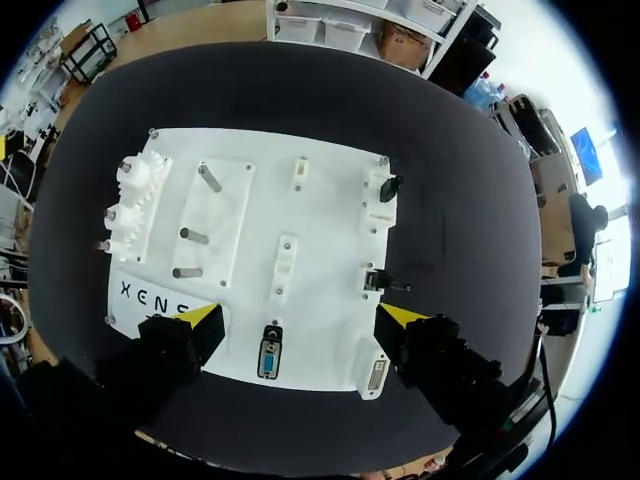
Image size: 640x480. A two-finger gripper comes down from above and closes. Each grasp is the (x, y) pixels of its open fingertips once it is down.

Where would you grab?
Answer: [[282, 172], [319, 179]]

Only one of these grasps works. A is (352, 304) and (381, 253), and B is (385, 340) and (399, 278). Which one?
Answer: A

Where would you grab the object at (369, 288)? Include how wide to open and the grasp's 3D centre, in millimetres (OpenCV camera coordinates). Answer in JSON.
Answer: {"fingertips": [[364, 313], [375, 247]], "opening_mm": 59, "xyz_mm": [54, 40, 174]}

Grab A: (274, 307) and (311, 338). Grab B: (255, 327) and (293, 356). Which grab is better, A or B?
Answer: B

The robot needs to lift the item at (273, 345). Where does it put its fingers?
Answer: [[248, 343], [294, 351]]

